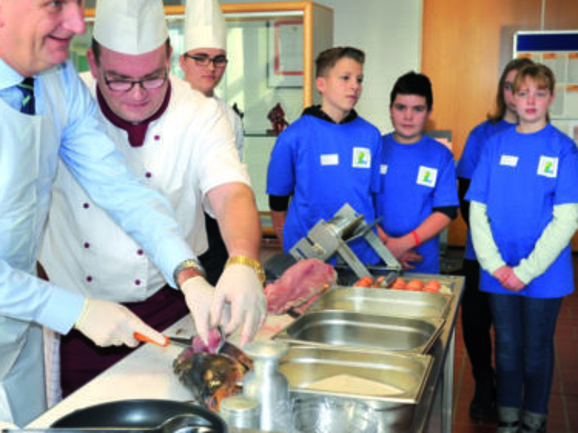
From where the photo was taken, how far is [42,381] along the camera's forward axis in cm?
172

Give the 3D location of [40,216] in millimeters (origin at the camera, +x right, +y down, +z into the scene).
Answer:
(-537, 0, 1606)

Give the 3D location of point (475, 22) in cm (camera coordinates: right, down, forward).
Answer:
(156, -162, 632)

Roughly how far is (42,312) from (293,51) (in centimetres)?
337

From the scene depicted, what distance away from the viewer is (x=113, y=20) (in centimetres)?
170

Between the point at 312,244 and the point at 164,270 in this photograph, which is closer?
the point at 164,270

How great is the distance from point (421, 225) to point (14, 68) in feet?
6.04

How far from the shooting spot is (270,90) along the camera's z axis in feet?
15.6

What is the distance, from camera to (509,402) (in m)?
2.81

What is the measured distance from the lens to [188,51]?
3.04 metres

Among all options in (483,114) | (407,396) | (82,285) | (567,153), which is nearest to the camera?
(407,396)

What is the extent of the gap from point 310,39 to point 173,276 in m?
2.93

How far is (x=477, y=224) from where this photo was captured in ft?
8.82

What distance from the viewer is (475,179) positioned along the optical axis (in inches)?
107

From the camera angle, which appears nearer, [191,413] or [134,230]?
[191,413]

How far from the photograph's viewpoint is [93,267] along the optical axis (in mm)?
1884

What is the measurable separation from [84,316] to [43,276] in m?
1.15

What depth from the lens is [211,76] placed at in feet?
9.93

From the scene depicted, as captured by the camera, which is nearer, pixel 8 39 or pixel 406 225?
pixel 8 39

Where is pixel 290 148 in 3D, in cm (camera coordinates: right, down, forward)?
(1, -27, 301)

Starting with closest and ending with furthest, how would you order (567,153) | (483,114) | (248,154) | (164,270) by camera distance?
(164,270) → (567,153) → (248,154) → (483,114)

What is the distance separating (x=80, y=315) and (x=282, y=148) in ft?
5.86

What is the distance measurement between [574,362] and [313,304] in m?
2.56
